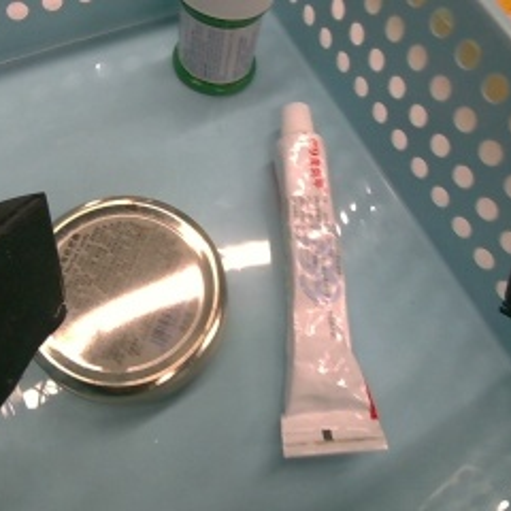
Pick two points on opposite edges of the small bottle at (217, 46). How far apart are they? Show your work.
Actual size ≈ 3.5 cm
Edge pixels: (175, 46), (254, 46)
Size in the image = 254 − 175 = 79 px
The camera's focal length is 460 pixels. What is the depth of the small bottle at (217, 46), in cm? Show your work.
Distance from the camera = focal length × actual size ÷ size in the image = 460 × 3.5 ÷ 79 = 20.4 cm
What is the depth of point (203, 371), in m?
0.169
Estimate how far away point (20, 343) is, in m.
0.074
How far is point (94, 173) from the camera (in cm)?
19.1
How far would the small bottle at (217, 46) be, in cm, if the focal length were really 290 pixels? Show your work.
Distance from the camera = focal length × actual size ÷ size in the image = 290 × 3.5 ÷ 79 = 12.8 cm
